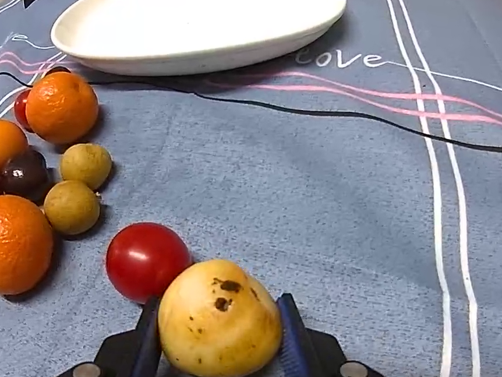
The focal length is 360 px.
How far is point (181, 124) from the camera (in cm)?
19.5
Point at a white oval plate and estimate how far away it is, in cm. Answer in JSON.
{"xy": [197, 7], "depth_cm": 30.7}
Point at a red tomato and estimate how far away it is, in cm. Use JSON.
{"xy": [146, 258], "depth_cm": 12.5}
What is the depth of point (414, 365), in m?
0.106
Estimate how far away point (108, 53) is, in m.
0.200
